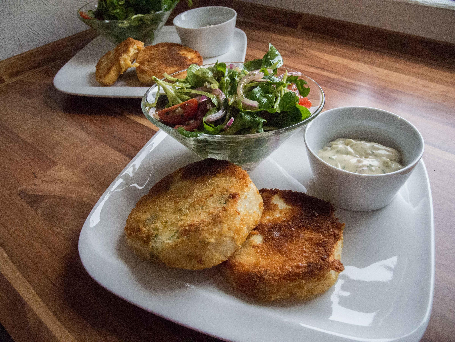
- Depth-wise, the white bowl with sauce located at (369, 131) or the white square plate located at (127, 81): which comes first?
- the white bowl with sauce
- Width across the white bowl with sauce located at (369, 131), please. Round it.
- 9 centimeters
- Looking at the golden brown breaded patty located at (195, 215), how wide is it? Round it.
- 10 centimeters
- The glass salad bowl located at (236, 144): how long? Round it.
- 13 centimeters
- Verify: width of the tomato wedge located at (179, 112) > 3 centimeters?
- no
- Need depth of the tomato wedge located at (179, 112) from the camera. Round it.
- 33 centimeters
